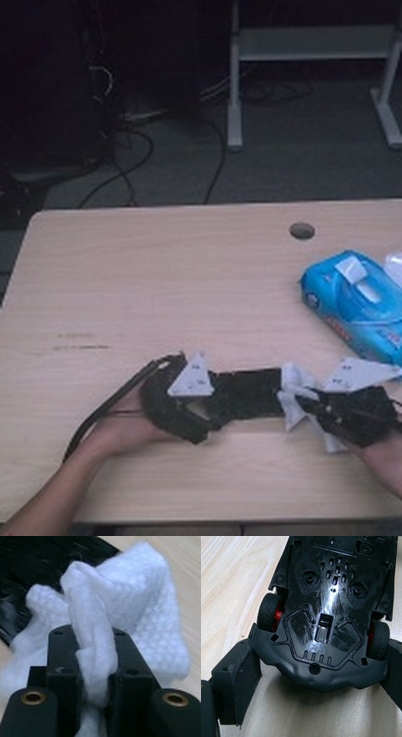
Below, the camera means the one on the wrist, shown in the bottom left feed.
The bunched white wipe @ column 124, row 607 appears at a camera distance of 103mm.
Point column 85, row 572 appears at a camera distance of 96mm.
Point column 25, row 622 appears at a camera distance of 146mm.
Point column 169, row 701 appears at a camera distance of 71mm.
